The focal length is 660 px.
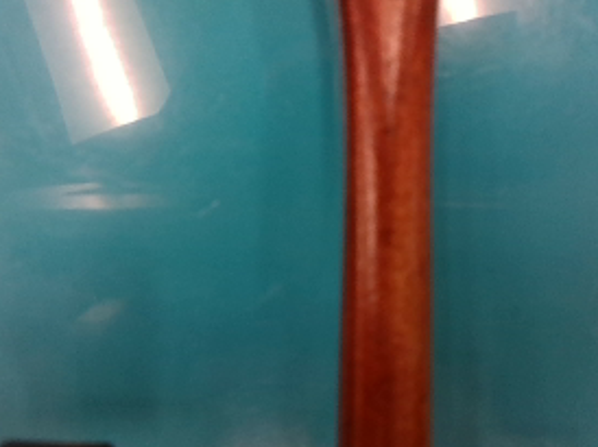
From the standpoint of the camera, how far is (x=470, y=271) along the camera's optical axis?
72 millimetres

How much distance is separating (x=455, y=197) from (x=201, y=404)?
0.036 meters

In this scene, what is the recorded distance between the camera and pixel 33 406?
0.074 meters

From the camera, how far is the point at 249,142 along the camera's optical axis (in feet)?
0.233

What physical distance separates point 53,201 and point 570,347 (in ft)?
0.190

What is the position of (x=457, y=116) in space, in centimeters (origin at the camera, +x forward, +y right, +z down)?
(7.1, 1.7, -1.1)

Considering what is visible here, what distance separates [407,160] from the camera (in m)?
0.063

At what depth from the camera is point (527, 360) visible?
0.240ft

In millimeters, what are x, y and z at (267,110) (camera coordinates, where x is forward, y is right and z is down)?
(70, -3, -12)

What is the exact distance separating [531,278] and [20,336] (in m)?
0.056

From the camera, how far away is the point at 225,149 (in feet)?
0.233

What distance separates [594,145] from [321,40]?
1.22 inches

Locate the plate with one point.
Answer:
[169, 264]

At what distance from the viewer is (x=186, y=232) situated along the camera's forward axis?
0.072 meters

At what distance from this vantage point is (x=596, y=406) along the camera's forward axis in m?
0.073
